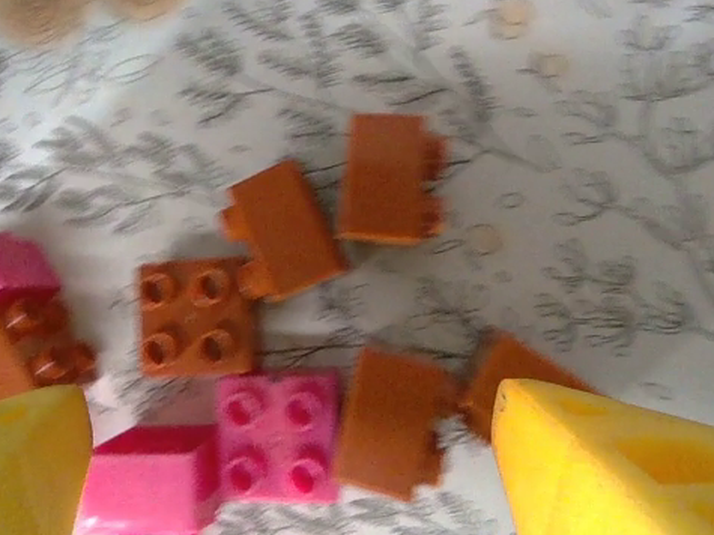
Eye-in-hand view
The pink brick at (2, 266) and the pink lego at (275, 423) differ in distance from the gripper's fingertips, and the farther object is the pink brick.
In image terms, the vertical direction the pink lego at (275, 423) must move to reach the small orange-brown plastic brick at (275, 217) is up.
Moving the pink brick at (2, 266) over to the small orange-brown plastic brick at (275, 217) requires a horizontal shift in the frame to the right.
